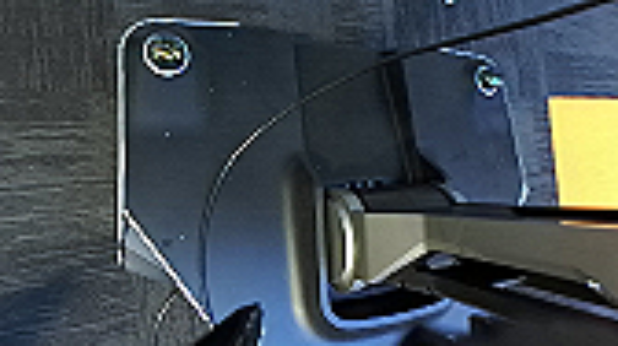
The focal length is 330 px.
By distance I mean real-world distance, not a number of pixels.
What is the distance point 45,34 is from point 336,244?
650 millimetres

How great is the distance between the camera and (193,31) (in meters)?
0.43

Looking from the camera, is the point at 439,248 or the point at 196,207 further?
the point at 196,207

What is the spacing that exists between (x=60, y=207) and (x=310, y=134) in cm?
47.7

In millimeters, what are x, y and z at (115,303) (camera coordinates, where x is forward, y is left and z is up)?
(616, 355, -228)

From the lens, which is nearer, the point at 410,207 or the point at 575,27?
the point at 410,207

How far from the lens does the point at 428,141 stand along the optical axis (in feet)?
1.76

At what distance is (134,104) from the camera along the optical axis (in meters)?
0.39

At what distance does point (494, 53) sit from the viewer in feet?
3.39

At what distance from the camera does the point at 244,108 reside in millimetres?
439

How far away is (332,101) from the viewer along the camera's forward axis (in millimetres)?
529

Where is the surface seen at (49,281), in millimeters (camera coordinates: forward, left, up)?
(581, 453, -177)

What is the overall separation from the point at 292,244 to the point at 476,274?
207 mm

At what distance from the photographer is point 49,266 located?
1.910ft

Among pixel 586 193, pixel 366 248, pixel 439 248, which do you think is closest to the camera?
pixel 439 248

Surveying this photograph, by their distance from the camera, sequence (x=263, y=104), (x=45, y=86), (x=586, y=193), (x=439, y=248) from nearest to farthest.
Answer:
(x=439, y=248)
(x=263, y=104)
(x=45, y=86)
(x=586, y=193)

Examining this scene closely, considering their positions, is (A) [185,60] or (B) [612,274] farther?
(A) [185,60]

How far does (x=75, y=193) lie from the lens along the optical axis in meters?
0.60

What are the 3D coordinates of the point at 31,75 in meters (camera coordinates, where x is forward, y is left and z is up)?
(0.588, 0.491, 0.192)

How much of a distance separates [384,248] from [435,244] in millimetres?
58

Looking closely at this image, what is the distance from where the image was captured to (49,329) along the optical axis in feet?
1.90

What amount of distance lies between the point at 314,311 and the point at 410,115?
33.7 centimetres

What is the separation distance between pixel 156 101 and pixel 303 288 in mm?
291
